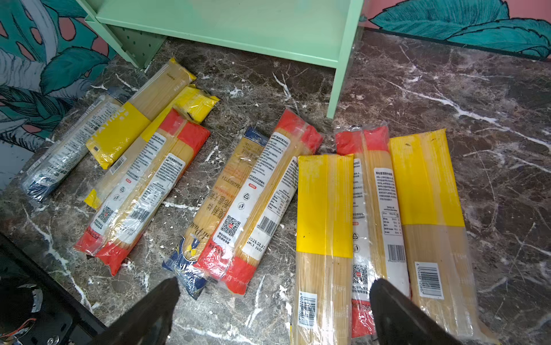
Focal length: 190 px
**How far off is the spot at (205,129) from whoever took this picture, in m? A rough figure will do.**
about 0.39 m

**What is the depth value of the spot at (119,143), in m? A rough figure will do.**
about 0.40 m

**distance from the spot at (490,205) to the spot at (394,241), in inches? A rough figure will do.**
about 7 in

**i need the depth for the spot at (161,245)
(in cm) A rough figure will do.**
about 35 cm

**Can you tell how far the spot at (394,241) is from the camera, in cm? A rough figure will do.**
about 26 cm

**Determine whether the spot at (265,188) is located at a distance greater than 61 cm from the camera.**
no

